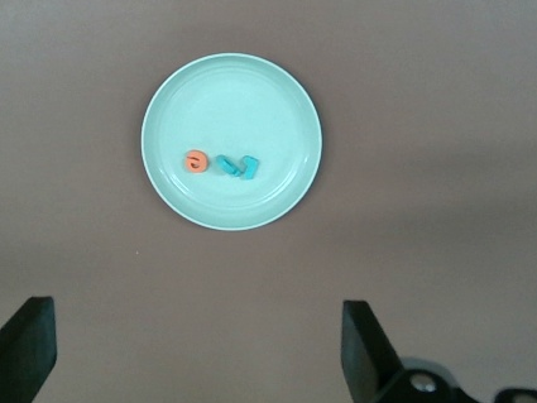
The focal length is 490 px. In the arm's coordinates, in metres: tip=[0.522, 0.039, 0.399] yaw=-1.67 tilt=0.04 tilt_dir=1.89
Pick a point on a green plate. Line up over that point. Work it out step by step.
Green plate: pixel (230, 105)
Going straight down, the gripper lands at: (236, 139)
Gap right in the picture ≈ -0.006 m
Gap up in the picture ≈ 0.039 m
Picture right, in the arm's axes = (cos(yaw), sin(yaw)) = (cos(-1.67), sin(-1.67)) = (-0.099, -0.995)
Picture up, in the arm's axes = (-sin(yaw), cos(yaw)) = (0.995, -0.099)
Move = gap right × picture right + gap up × picture up = -0.006 × (-0.099, -0.995) + 0.039 × (0.995, -0.099) = (0.039, 0.002) m
Target = tip + move = (0.522, 0.039) + (0.039, 0.002) = (0.561, 0.041) m
Length of the move = √(0.039² + 0.002²) = 0.039 m
Lined up before the move (within 0.02 m)? 0.039 ≥ 0.02, so no
